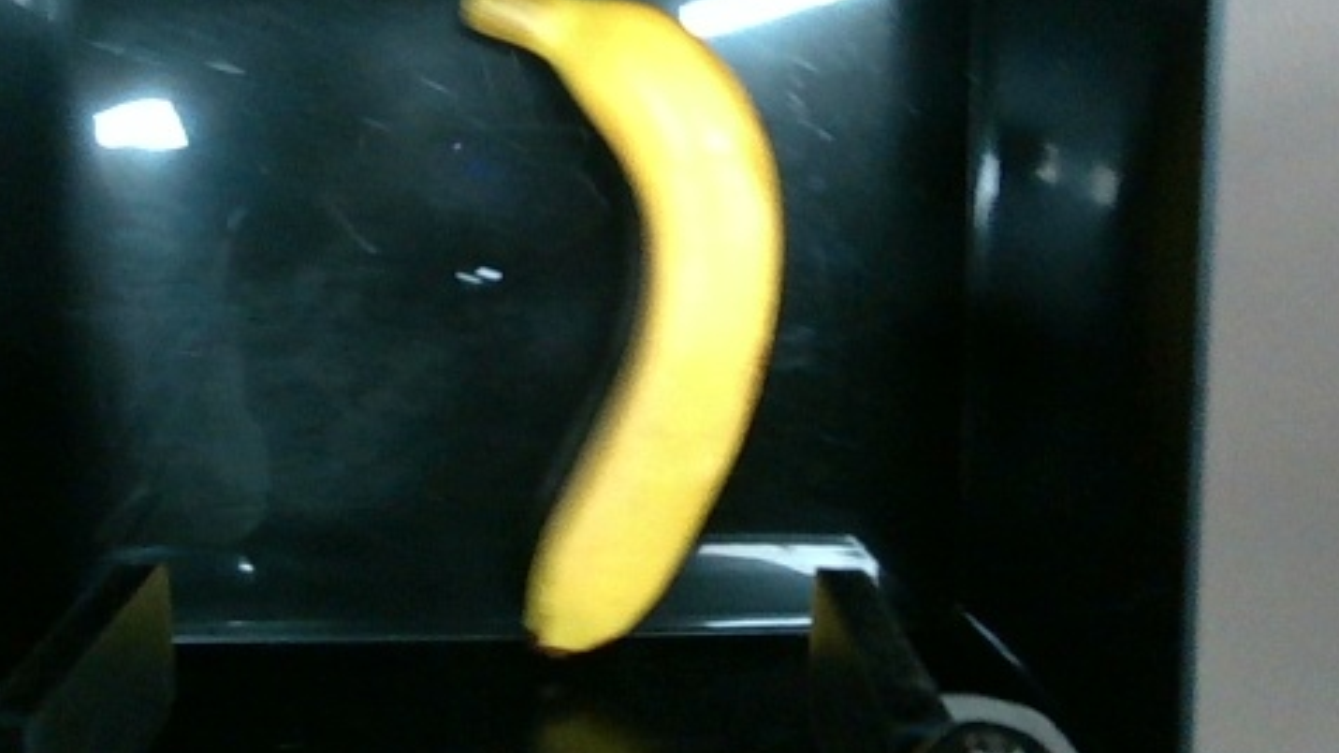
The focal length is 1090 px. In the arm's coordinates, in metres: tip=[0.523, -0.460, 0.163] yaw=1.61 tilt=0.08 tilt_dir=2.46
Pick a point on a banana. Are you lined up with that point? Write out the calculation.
Banana: at (666, 105)
Where the gripper would land: (497, 410)
Offset right in the picture ≈ 0.046 m
Offset up in the picture ≈ 0.088 m
Picture right, in the arm's axes = (cos(yaw), sin(yaw)) = (cos(1.61), sin(1.61)) = (-0.039, 0.999)
Picture up, in the arm's axes = (-sin(yaw), cos(yaw)) = (-0.999, -0.039)
Move = offset right × picture right + offset up × picture up = 0.046 × (-0.039, 0.999) + 0.088 × (-0.999, -0.039) = (-0.090, 0.043) m
Goal = tip + move = (0.523, -0.460) + (-0.090, 0.043) = (0.433, -0.417) m
Length of the move = √((-0.090)² + 0.043²) = 0.100 m
Lined up (within 0.02 m)? 0.100 ≥ 0.02, so no
